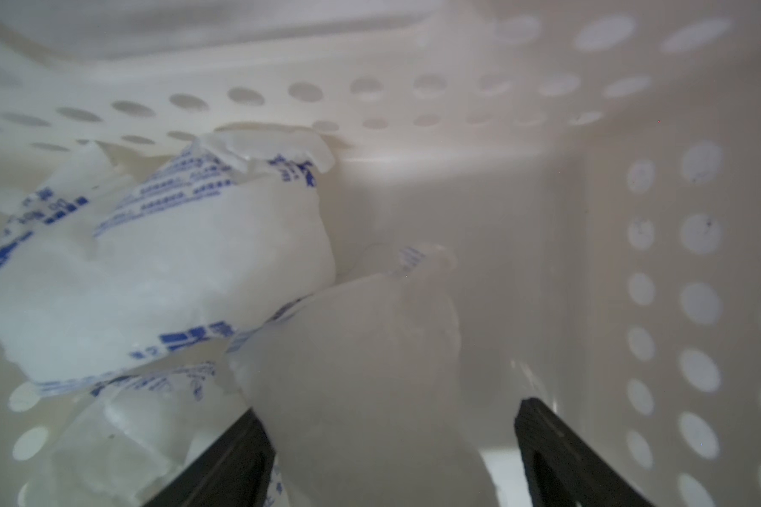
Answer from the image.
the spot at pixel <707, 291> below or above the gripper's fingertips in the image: above
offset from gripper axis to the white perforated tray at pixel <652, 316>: 7.2cm right, then 3.6cm up
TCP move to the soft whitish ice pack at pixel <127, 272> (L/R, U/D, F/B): 7.3cm left, then 4.8cm up, then 0.4cm forward
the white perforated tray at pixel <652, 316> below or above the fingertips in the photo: above
